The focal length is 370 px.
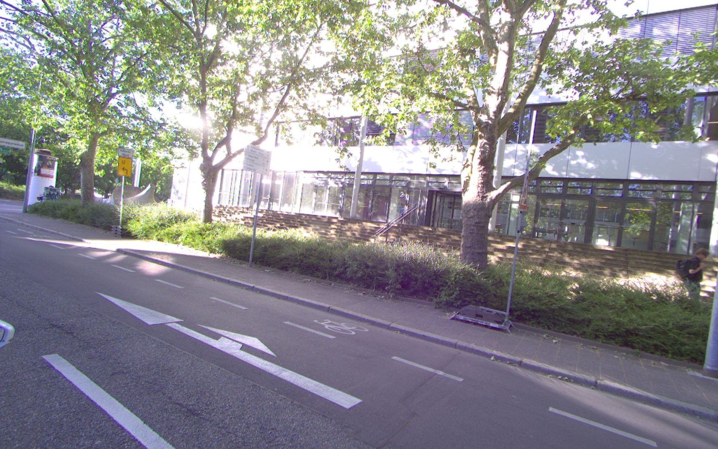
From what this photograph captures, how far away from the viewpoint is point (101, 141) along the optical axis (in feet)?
68.1

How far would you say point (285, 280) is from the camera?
9.77 m

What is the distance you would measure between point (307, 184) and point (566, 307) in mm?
23092

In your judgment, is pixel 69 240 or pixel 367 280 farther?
pixel 69 240

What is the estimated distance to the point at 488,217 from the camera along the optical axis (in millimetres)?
8584

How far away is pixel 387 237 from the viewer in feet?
55.8

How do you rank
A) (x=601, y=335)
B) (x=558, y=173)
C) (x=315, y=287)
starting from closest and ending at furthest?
(x=601, y=335) → (x=315, y=287) → (x=558, y=173)

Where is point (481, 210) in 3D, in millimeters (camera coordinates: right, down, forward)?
(2813, -532, 8561)

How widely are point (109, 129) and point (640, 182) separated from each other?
27.2m

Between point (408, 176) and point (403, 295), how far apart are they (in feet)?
50.7

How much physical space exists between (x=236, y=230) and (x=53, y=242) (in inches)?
231

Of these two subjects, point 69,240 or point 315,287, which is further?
point 69,240

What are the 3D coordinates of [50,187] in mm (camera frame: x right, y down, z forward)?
(-22418, -3285, 26674)

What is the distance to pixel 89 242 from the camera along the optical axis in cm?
1305

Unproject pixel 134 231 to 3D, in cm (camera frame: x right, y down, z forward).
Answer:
(-919, -14, 1495)

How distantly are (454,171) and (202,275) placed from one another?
628 inches

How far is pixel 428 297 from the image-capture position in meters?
8.54

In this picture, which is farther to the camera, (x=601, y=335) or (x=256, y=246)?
(x=256, y=246)

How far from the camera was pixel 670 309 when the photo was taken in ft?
23.1

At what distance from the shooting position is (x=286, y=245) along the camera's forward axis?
1154cm

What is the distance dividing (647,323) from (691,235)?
13271 mm

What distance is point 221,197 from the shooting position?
109 ft

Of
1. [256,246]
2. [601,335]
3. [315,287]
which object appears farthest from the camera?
[256,246]
